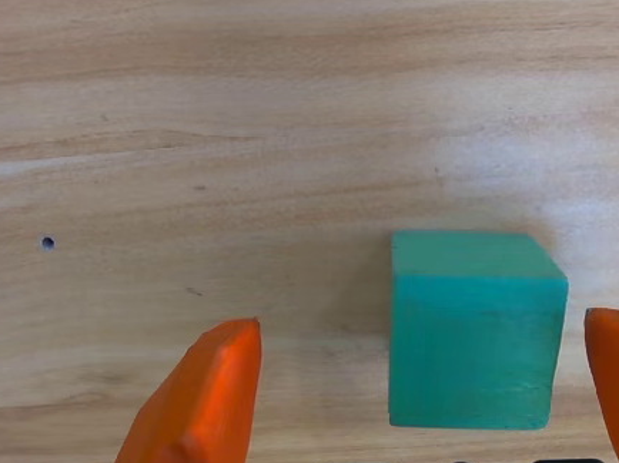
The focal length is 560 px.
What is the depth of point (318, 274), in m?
0.168
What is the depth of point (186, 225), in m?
0.162
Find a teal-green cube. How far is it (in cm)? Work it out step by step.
Location: (481, 298)
Opposite edges: (392, 328), (560, 331)
Size in the image = √((560 − 392)² + (331 − 328)²) = 168 px
Real size ≈ 3.9 cm
Depth = focal length × real size ÷ size in the image = 560 × 3.9 ÷ 168 = 13.0 cm
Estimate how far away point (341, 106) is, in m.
0.150
